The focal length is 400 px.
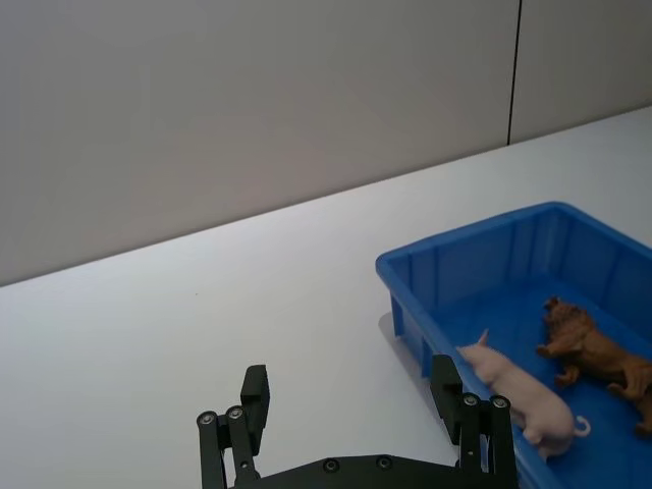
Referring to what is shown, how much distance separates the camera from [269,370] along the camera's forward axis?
331mm

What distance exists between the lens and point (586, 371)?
27.5 centimetres

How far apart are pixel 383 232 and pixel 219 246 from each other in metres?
0.198

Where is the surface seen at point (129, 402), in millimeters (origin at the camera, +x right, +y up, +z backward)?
(-159, -132, -319)

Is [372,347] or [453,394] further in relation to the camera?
[372,347]

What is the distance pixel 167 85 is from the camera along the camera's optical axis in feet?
1.475

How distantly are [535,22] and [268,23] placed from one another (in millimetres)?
376

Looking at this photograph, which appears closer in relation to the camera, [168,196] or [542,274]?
[542,274]

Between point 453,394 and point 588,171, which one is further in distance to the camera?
point 588,171

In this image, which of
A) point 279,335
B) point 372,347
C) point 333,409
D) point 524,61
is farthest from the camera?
point 524,61

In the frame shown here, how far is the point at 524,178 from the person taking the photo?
53.5 centimetres

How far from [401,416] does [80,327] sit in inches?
12.67

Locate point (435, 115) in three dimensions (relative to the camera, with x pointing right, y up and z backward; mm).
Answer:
(155, 177, -577)

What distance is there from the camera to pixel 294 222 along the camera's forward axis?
0.513m

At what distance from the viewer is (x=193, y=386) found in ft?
1.068

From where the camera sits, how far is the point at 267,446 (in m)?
0.278

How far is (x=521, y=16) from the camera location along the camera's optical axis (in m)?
0.545

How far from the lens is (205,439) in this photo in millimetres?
149

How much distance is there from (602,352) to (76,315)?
46.7cm

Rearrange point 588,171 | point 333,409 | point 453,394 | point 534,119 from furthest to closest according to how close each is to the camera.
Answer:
1. point 534,119
2. point 588,171
3. point 333,409
4. point 453,394

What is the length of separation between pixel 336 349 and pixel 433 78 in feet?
1.316

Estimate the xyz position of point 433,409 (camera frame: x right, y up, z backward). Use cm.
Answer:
(7.6, -12.2, -28.7)

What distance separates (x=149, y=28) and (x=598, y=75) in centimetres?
65.3
